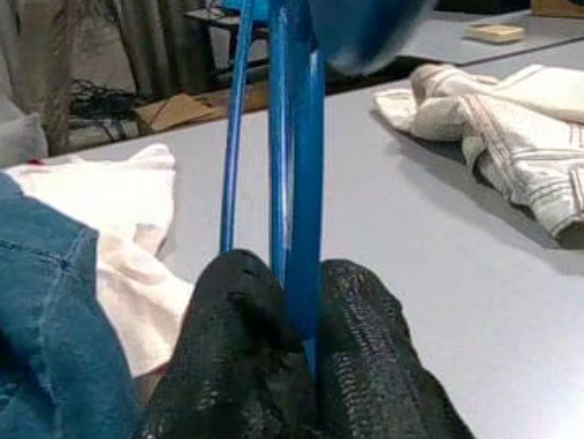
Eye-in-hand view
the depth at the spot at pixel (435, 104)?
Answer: It's about 23.5 inches away.
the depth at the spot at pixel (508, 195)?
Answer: It's about 19.8 inches away.
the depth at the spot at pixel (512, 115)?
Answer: It's about 20.4 inches away.
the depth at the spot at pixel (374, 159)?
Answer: It's about 25.0 inches away.
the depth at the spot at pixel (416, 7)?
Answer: It's about 2.2 inches away.
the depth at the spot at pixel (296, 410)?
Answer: It's about 2.6 inches away.
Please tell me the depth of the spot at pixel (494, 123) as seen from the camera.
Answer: The depth is 20.2 inches.
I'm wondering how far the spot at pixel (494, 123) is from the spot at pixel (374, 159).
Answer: They're about 5.7 inches apart.
